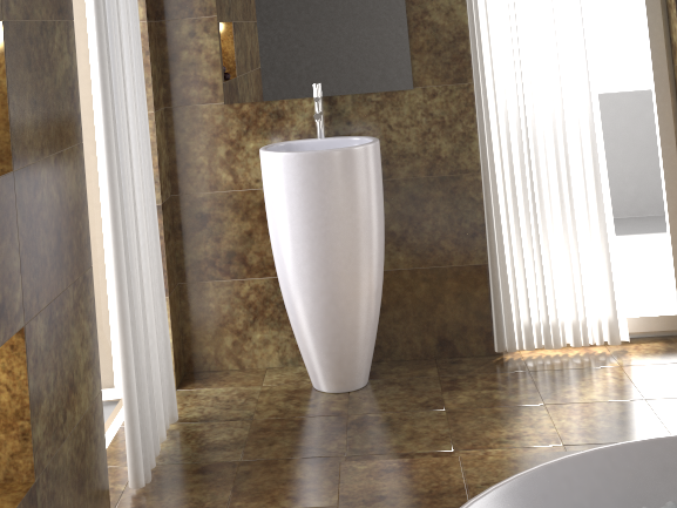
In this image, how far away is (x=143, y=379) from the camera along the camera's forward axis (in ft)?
11.0

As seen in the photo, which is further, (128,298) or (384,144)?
(384,144)

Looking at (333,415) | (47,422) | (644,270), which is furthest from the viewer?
(644,270)

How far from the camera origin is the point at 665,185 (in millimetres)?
4235

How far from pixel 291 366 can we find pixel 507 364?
0.85 metres

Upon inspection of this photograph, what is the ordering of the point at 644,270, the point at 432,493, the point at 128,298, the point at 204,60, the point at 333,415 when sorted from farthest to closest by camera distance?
the point at 644,270, the point at 204,60, the point at 333,415, the point at 128,298, the point at 432,493

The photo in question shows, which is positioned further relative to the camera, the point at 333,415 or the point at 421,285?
the point at 421,285

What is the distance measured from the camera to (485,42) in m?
4.02

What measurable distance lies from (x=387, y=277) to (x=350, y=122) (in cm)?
63

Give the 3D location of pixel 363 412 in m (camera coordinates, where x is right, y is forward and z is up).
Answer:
(0.08, 3.82, -0.52)

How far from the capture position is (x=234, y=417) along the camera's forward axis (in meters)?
3.86

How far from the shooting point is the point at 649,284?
5.23m

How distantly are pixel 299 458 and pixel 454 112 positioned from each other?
1.45 meters

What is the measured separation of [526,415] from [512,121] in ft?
3.62

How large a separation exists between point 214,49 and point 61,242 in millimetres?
1555

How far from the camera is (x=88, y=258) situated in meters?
2.99

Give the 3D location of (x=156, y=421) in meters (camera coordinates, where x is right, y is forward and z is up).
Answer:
(-0.59, 3.50, -0.52)

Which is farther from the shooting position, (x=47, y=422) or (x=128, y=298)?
(x=128, y=298)

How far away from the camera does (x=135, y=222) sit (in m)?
3.35

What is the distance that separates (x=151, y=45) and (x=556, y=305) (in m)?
1.88

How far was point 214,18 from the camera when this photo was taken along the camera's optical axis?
4039 millimetres

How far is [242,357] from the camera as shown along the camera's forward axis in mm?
4335

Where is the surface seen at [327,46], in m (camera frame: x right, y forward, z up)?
(-0.04, 4.04, 0.82)
